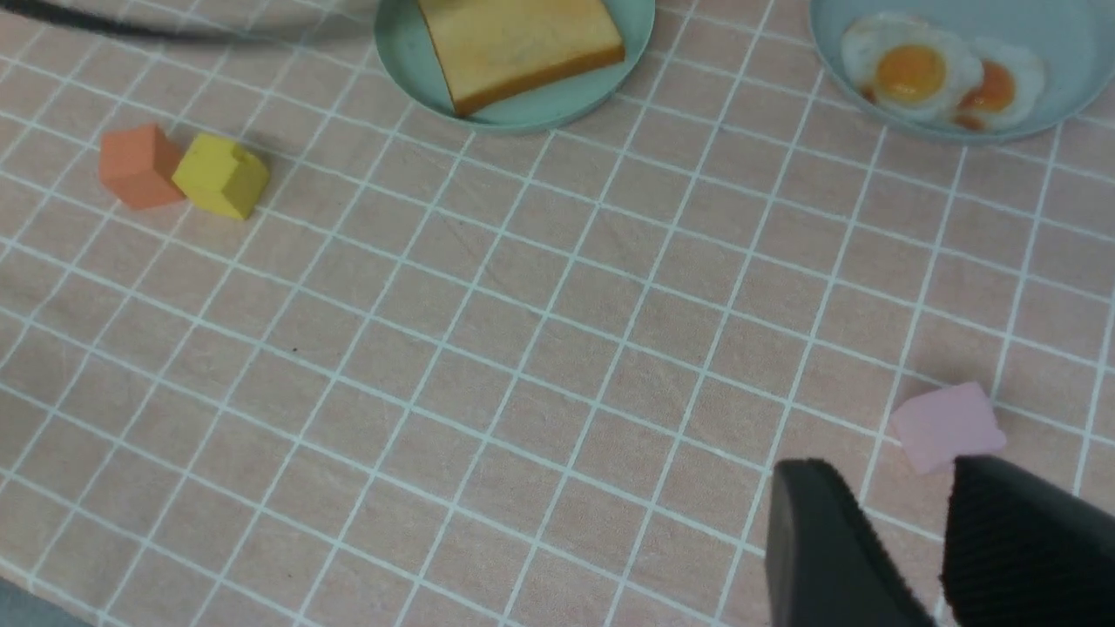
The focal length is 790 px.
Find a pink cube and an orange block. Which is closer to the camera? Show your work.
Pink cube: pixel (946, 428), depth ≈ 37.8 cm
Orange block: pixel (141, 155), depth ≈ 48.3 cm
Depths: 37.8 < 48.3
Closer: pink cube
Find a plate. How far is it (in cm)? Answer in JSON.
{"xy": [551, 105], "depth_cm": 51.6}
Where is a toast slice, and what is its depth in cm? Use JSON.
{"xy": [512, 44], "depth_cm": 50.8}
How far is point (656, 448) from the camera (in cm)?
42.3
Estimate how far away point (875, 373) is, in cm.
43.0
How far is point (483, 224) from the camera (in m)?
0.486
